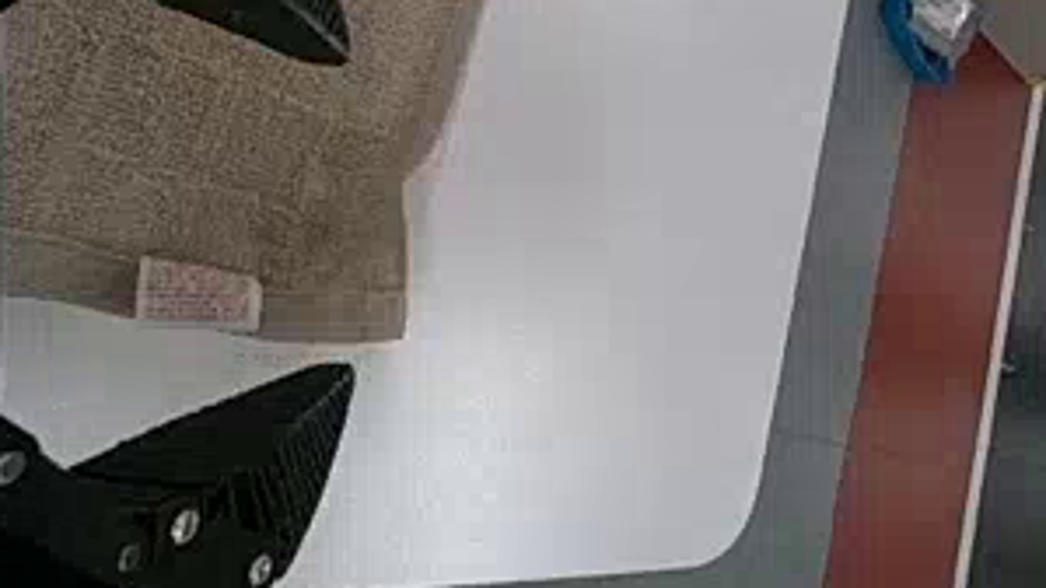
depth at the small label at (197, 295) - 20 cm
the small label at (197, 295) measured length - 3 cm
